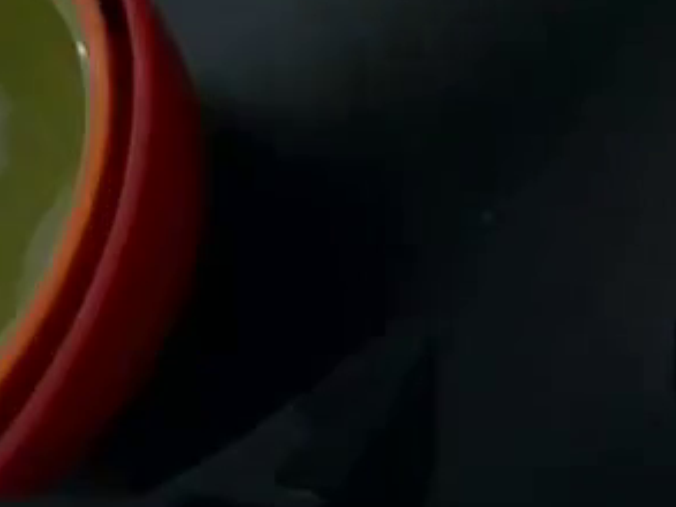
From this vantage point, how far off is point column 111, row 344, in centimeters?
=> Somewhere near 23.7 centimeters.
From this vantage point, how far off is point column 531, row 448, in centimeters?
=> Somewhere near 25.3 centimeters.
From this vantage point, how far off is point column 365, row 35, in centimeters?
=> Somewhere near 32.9 centimeters.
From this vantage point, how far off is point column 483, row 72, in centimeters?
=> Somewhere near 30.1 centimeters.
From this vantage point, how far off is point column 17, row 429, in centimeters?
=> Somewhere near 21.7 centimeters.
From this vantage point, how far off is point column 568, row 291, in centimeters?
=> Somewhere near 26.2 centimeters.
